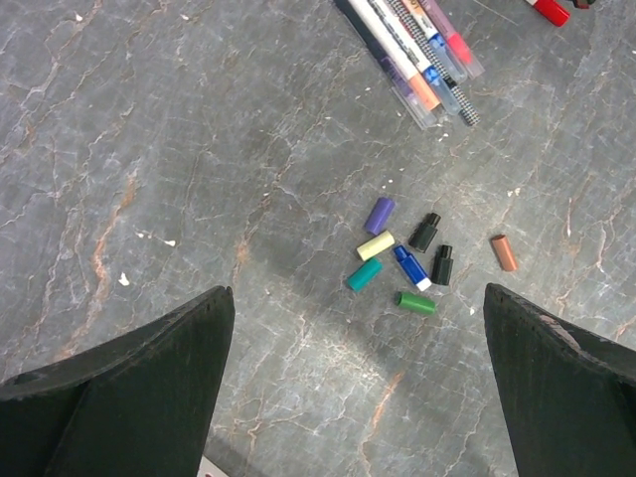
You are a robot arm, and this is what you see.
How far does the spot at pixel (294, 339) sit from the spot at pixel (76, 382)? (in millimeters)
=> The Euclidean distance from the spot at pixel (76, 382) to the spot at pixel (294, 339) measures 293 mm.
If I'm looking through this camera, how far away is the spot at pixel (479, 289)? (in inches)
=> The depth of the spot at pixel (479, 289) is 14.1 in.
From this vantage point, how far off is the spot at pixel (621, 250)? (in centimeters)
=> The estimated depth of the spot at pixel (621, 250) from the camera is 35.5 cm.
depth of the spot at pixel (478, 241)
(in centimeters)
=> From the lens, the spot at pixel (478, 241) is about 35.6 cm away.
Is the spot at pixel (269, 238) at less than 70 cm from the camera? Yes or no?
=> yes
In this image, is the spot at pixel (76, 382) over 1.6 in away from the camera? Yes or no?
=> yes
